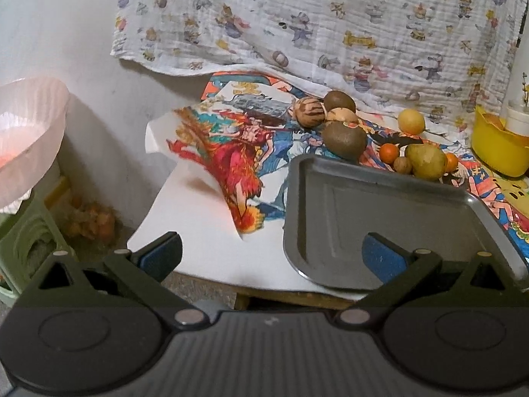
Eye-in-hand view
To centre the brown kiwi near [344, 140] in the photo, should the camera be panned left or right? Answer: Right
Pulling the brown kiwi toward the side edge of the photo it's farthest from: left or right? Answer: Left
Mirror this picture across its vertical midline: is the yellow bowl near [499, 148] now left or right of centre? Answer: Left
